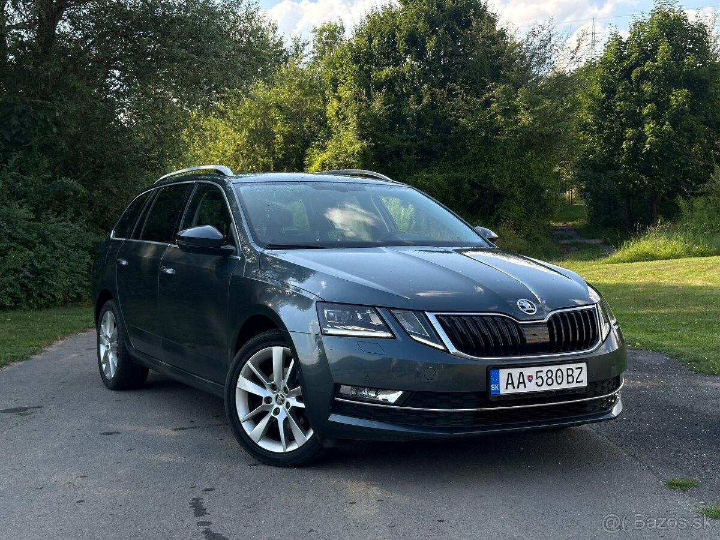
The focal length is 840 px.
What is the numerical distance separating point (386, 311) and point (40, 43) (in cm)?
1448

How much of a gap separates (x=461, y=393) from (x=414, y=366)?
0.27 meters

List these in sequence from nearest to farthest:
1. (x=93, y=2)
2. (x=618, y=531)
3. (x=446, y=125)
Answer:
(x=618, y=531), (x=93, y=2), (x=446, y=125)

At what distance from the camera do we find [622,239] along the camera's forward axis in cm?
4225

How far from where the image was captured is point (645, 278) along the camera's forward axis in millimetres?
19406

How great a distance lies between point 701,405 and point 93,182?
15.4 m

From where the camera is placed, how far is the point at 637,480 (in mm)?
4344

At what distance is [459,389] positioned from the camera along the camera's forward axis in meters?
4.16

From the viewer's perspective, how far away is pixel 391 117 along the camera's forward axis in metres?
38.9

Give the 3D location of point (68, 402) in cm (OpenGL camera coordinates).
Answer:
(-232, -105, -668)

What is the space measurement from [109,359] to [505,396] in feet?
13.7

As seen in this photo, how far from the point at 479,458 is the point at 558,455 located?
471 millimetres

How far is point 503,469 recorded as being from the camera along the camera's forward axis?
4598 millimetres

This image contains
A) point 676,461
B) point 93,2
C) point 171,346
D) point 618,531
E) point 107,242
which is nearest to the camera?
point 618,531

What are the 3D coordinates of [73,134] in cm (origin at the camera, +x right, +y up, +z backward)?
(-596, 281, -1747)

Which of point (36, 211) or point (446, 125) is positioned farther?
point (446, 125)

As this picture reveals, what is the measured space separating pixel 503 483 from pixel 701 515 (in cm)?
97

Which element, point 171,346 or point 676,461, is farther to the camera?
point 171,346

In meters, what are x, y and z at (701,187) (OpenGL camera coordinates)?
(14.81, 3.58, -36.41)

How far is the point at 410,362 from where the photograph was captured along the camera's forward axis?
4.16m

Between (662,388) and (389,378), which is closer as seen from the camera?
(389,378)

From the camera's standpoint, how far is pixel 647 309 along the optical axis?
1328cm

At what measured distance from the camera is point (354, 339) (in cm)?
426
